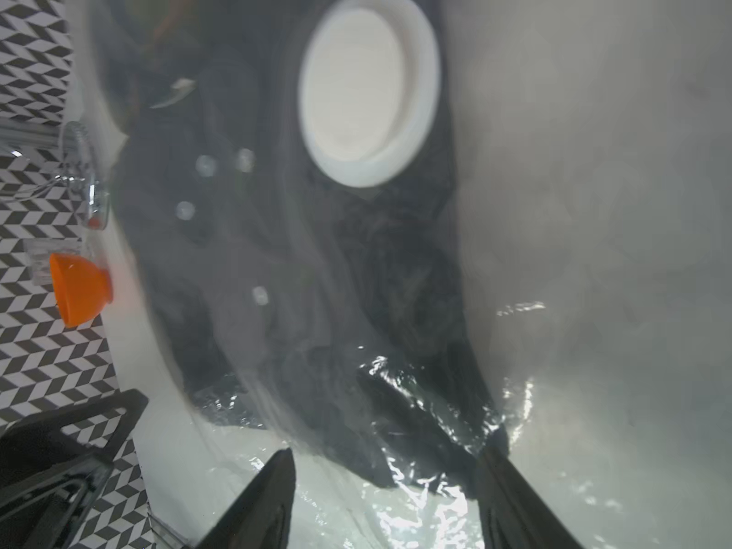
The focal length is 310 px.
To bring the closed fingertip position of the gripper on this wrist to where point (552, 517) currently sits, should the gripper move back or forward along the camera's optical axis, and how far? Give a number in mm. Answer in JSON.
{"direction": "back", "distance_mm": 33}

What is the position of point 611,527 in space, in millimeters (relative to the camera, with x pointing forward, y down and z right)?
(110, 81, 84)

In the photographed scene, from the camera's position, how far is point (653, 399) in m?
0.100

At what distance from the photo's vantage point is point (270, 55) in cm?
12.2

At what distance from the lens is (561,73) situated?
10.0 centimetres

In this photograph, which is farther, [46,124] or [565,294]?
[46,124]

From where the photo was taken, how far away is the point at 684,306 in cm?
9.3

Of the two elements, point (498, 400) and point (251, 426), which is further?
point (251, 426)

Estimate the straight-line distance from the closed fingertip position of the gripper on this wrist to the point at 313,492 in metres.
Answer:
0.137

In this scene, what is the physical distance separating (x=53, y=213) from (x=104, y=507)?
0.532 m

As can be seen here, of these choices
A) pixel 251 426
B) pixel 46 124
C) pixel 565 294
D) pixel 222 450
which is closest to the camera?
pixel 565 294

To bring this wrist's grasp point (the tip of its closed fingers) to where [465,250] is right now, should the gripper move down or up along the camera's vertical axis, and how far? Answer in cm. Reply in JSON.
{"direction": "up", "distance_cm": 6.1}

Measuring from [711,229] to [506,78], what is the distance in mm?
70

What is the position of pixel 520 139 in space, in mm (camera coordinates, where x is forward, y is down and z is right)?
(108, -43, 52)

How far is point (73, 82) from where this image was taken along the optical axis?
423mm

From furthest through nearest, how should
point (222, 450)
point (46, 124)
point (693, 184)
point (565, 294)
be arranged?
point (46, 124) > point (222, 450) > point (565, 294) > point (693, 184)

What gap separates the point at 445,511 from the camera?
0.471ft

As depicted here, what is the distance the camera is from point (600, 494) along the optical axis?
0.361 feet

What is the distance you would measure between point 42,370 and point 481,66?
790mm

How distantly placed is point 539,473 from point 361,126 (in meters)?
0.137

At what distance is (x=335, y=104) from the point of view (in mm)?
106

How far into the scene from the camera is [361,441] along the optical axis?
0.520ft

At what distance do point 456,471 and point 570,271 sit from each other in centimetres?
8.9

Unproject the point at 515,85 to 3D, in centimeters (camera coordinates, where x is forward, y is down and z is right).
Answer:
(10.6, -5.9, 5.0)

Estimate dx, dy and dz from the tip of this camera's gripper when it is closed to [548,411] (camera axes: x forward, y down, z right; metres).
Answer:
(0.022, -0.006, 0.067)

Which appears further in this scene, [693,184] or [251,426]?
[251,426]
